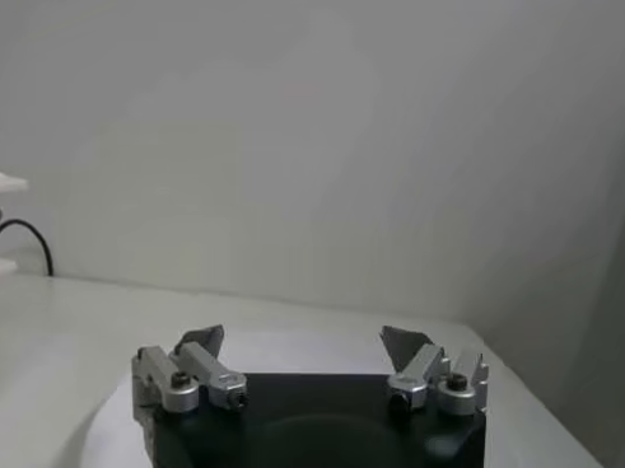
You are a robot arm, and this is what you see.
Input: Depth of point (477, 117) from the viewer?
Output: Somewhere near 21.9 in.
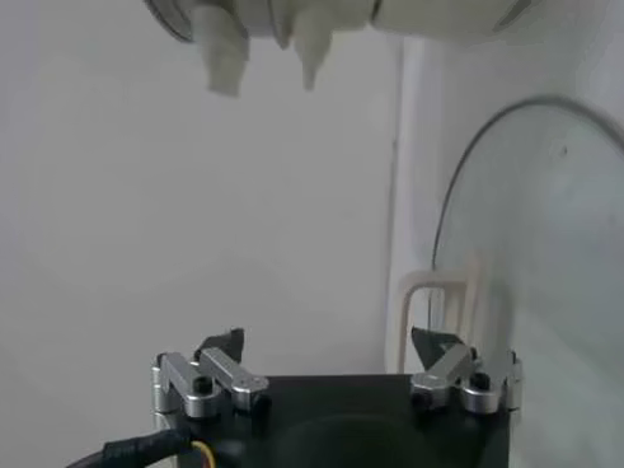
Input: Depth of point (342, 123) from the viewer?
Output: Somewhere near 23.5 in.
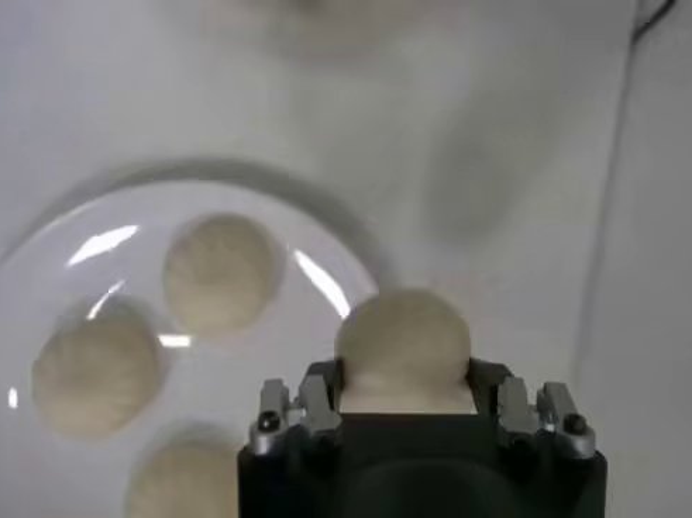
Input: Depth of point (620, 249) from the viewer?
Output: Somewhere near 17.6 in.
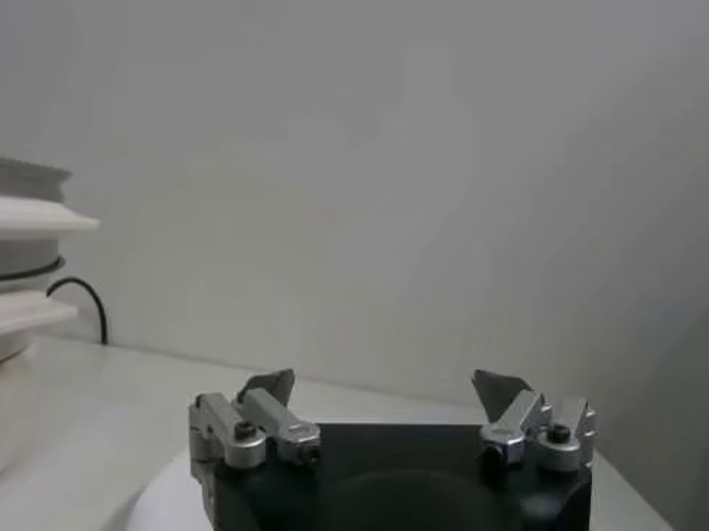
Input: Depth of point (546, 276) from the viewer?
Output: Somewhere near 22.7 in.
